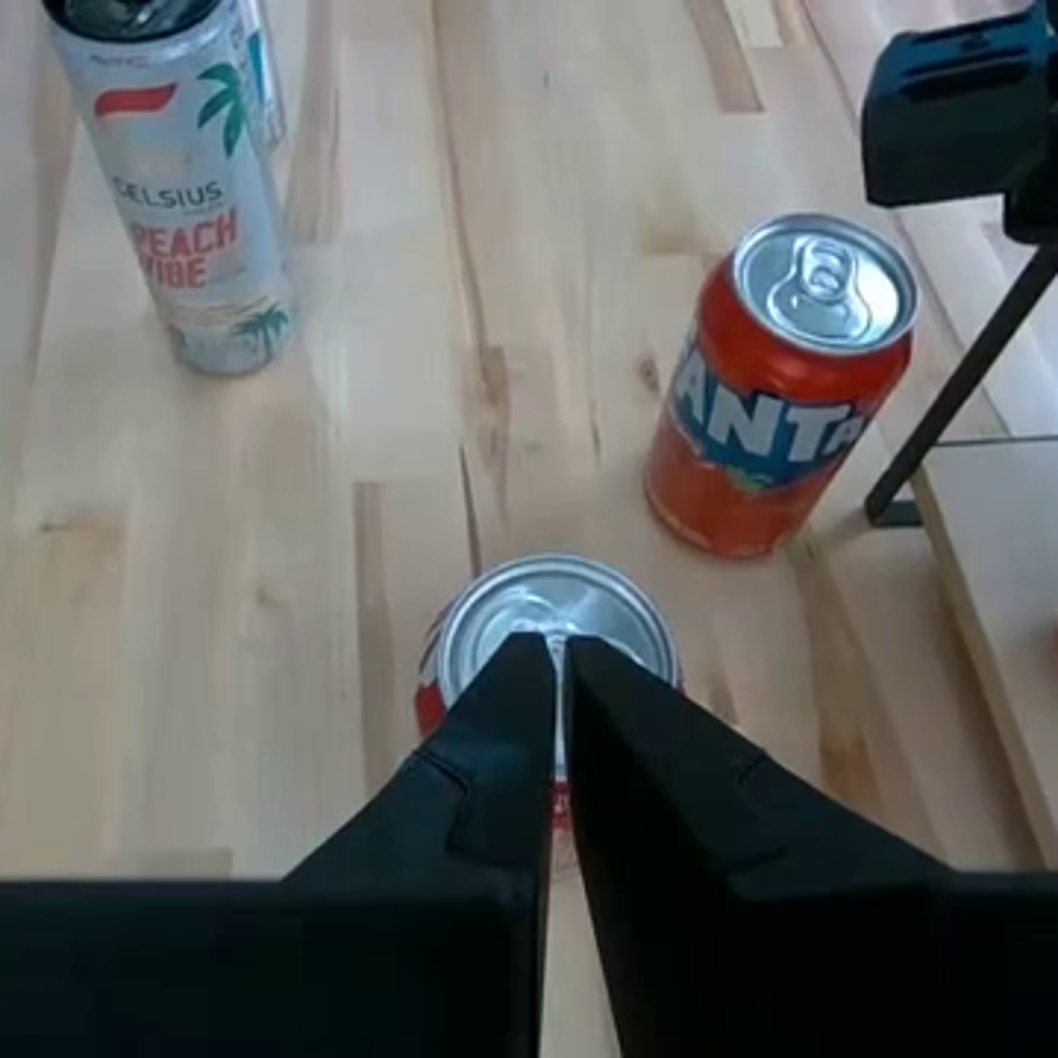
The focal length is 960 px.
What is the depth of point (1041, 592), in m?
0.315
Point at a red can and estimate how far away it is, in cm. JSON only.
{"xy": [794, 362], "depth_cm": 26.8}
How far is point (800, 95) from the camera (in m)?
0.504
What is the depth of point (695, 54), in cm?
51.9
